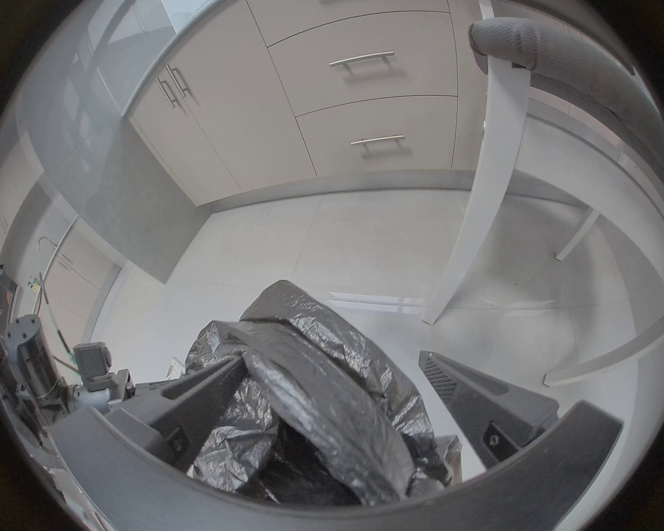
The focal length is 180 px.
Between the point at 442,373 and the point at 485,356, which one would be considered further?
the point at 485,356

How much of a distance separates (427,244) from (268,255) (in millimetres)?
508

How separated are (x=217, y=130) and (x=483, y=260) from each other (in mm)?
942

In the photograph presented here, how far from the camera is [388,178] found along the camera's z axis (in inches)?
23.27

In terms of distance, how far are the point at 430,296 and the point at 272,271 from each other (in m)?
0.456

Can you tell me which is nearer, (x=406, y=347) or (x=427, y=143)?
(x=406, y=347)

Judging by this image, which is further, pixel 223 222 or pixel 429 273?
pixel 223 222

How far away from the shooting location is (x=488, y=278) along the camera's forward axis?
1.167 ft

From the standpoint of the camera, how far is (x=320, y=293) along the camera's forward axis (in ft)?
1.535

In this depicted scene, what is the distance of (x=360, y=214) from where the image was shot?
0.596 meters

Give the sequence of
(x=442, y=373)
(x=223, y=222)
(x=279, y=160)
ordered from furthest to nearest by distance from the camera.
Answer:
(x=223, y=222)
(x=279, y=160)
(x=442, y=373)

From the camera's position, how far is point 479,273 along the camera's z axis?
371mm

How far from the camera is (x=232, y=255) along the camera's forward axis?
2.197 ft

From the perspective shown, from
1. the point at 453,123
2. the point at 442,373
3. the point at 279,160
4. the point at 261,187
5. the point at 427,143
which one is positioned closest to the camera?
the point at 442,373

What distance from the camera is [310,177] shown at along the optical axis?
24.00 inches

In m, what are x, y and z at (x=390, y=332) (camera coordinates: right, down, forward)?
(0.127, 0.144, 0.366)

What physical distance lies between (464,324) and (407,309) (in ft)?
0.437

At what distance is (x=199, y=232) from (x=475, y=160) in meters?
1.313

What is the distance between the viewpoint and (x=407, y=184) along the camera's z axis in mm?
600

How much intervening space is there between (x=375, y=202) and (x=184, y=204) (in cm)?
100.0

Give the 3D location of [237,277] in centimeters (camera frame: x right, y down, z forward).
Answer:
(-33.6, 4.1, 59.0)

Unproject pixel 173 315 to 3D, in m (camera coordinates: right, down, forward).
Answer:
(-0.659, 0.207, 0.579)

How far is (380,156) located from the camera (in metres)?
0.489
